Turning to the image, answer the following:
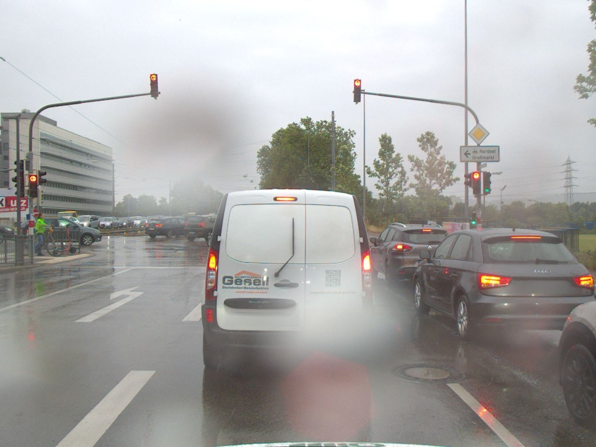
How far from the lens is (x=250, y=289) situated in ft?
18.8

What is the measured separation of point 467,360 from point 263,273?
317 cm

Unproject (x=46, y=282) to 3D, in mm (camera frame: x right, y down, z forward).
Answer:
(-9789, 2169, 23501)

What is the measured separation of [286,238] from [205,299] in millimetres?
933

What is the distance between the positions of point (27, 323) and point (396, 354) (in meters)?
20.2

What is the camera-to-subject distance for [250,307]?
5708mm

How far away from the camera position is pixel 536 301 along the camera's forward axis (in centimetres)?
719

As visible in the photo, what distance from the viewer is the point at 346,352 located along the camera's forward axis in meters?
5.69

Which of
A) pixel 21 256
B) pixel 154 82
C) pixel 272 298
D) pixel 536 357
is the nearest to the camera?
pixel 272 298

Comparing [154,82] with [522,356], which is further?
[154,82]

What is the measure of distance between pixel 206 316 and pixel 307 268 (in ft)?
3.46

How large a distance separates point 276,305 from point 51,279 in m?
19.8

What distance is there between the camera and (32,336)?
73.6 ft

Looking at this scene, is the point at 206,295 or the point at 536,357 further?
the point at 536,357

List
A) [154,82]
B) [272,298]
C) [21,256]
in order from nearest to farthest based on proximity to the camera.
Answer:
[272,298] → [21,256] → [154,82]

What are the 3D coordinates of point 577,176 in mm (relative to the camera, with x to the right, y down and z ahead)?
(10322, -1676, 22093)

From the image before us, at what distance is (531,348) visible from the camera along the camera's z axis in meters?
7.15

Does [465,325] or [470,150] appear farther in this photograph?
[470,150]

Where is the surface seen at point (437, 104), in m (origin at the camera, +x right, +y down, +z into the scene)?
(5.38, -4.37, 23.11)

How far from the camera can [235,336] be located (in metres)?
5.69

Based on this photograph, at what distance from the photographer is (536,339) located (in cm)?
709

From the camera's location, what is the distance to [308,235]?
576cm

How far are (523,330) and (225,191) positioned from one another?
397cm
